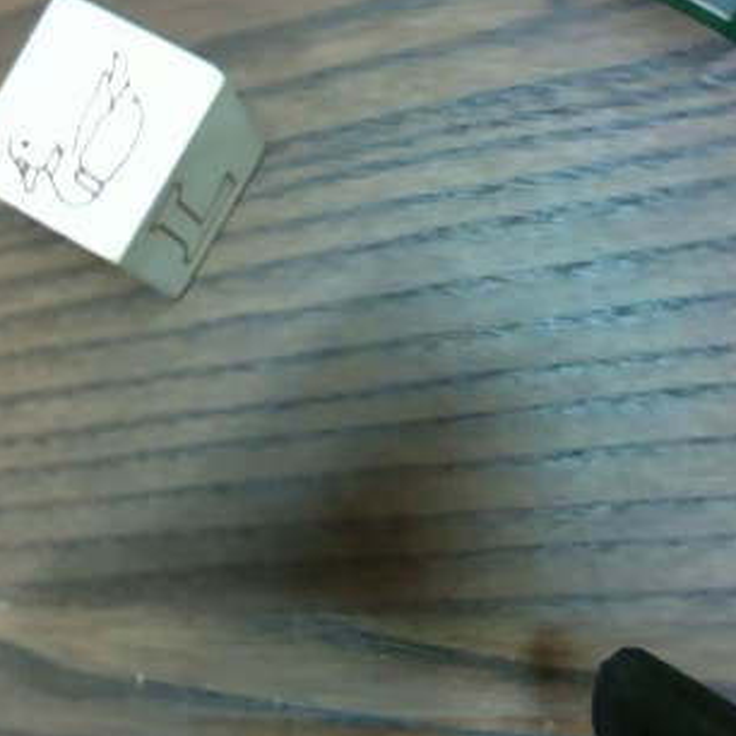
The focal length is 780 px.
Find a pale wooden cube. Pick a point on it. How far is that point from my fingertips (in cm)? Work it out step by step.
Where the fingertips would meet: pixel (274, 687), depth ≈ 9.5 cm
Pale wooden cube: pixel (116, 147), depth ≈ 10.9 cm
Forward = object depth - fingertip depth = 10.9 - 9.5 = 1.4 cm
Right of the fingertips ≈ -2.2 cm
Down from the fingertips ≈ -7.0 cm
Straight-line distance = √(forward² + right² + down²) = √(1.4² + (-2.2)² + (-7.0)²) = 7.5 cm
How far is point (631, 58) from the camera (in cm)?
12.5
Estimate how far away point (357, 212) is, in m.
0.132
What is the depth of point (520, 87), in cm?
12.9
